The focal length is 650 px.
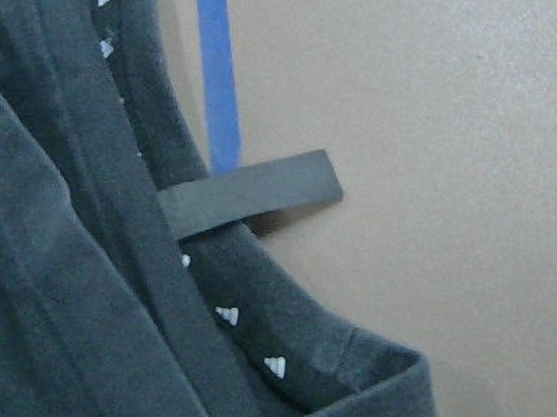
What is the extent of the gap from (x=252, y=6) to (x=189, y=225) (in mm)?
79

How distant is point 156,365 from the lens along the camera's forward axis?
161 millimetres

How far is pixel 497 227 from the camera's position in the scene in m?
0.17

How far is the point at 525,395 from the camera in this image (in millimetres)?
158

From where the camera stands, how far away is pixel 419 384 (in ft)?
0.49

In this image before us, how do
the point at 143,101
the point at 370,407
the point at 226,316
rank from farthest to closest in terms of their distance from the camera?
the point at 143,101 → the point at 226,316 → the point at 370,407

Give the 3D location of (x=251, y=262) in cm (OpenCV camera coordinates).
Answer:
(-0.7, 1.4, 17.3)

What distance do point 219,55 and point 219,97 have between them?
0.01 metres

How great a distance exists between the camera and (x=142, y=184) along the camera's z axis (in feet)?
0.58

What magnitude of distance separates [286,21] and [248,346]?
0.336ft

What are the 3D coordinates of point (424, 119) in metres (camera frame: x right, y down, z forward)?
(0.042, -0.026, 0.187)

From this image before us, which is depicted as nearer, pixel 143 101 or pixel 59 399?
pixel 59 399

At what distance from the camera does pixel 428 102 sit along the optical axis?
0.19 m

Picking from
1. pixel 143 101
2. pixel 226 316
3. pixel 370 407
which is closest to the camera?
pixel 370 407

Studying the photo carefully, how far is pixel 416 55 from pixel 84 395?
0.13 m

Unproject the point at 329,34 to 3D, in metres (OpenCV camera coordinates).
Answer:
(0.016, -0.055, 0.201)

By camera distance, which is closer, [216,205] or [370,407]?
[370,407]

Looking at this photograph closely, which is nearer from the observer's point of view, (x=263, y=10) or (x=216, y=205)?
(x=216, y=205)

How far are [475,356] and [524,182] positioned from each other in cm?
4.9

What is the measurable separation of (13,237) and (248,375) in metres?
0.08

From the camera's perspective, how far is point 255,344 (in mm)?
168

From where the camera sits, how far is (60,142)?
18.8 cm

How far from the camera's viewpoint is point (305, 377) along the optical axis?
0.528ft
